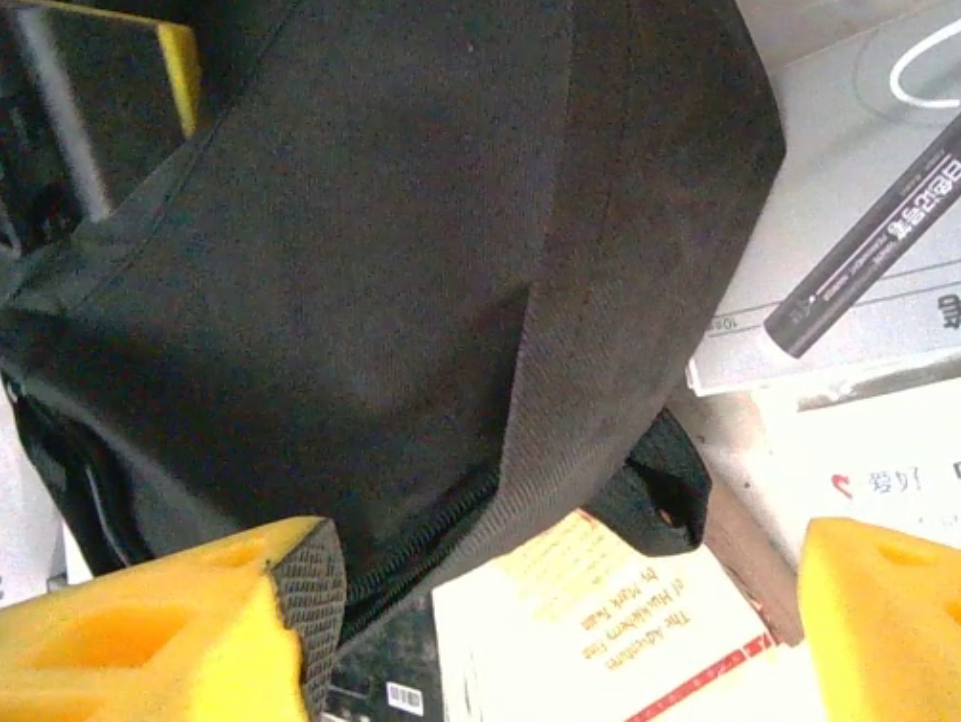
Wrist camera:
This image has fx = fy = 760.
Operator: If the arm is centered on the black marker near <948, 196> and needs to be centered on the orange book near <594, 617>, does it move left or right in the camera view?
A) left B) right
Robot: A
Operator: From the camera's view, which side of the orange book near <594, 617> should you push, right or left, to slide it toward the black marker near <948, 196>?
A) right B) left
Robot: B
Operator: After a quarter turn clockwise of the image, which of the orange book near <594, 617> or the black marker near <948, 196> lies closer to the left edge?
A) the black marker B) the orange book
Robot: B
